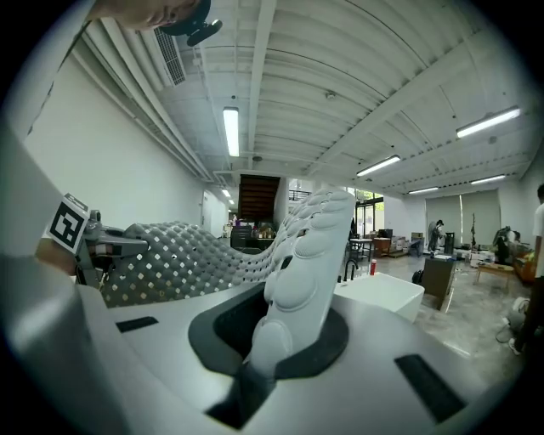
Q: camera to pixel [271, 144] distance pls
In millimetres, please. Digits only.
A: 2384
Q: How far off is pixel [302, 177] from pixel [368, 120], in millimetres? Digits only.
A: 2291
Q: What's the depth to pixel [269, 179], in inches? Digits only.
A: 153.8
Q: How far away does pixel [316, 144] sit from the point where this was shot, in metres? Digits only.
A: 2.290
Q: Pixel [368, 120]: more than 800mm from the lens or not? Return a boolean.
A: True
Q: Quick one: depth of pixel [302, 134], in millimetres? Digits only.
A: 2043
